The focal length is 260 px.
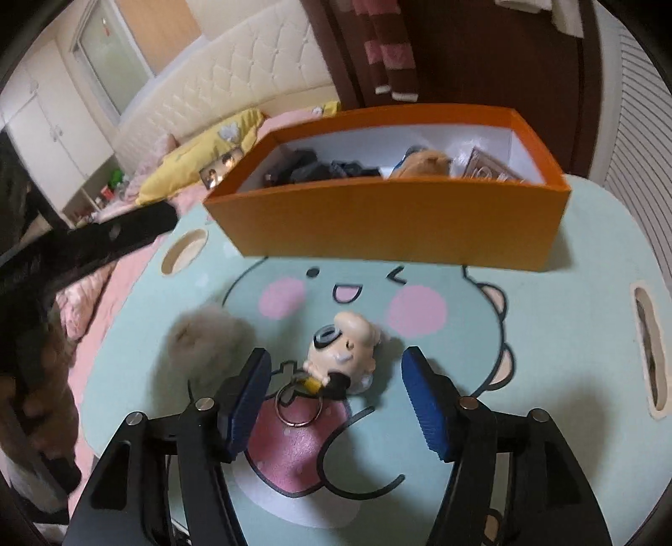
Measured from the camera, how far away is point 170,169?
2.375ft

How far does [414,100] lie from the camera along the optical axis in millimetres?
503

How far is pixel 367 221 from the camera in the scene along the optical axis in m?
0.14

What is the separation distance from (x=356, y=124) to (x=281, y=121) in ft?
2.06

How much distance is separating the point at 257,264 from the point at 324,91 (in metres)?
0.74

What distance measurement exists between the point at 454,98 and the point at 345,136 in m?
0.58

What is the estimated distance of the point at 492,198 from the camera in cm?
10.3

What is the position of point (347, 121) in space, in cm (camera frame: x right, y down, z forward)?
(1.1, -15.6, 20.9)

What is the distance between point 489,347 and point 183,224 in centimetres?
39.9

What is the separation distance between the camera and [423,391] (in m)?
0.09

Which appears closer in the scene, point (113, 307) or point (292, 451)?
point (292, 451)

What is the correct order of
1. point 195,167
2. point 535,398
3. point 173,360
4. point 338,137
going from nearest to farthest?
1. point 535,398
2. point 173,360
3. point 338,137
4. point 195,167

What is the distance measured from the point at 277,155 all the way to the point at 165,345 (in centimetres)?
21.6

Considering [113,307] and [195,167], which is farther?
[195,167]

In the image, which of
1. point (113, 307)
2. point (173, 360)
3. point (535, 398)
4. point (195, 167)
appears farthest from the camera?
point (195, 167)

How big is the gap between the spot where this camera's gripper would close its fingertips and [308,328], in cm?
4.2

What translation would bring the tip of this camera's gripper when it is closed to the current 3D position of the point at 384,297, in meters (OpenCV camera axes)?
(0.030, -0.029, 0.033)

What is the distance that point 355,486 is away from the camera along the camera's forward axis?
3.95 inches

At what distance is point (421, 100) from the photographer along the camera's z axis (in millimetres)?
573

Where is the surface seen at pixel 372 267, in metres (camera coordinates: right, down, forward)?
(0.025, -0.013, 0.179)

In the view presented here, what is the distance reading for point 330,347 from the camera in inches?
4.61

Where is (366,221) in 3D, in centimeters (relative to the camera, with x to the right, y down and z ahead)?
(1.7, -3.7, 14.4)

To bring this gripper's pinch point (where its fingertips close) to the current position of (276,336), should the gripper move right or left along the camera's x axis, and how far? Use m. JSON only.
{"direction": "left", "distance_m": 0.041}

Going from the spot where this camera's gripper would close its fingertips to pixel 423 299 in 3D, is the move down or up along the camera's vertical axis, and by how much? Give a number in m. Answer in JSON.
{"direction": "up", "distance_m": 0.028}

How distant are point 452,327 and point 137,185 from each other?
179.9 cm

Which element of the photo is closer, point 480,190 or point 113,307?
point 480,190

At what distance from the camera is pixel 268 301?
0.19m
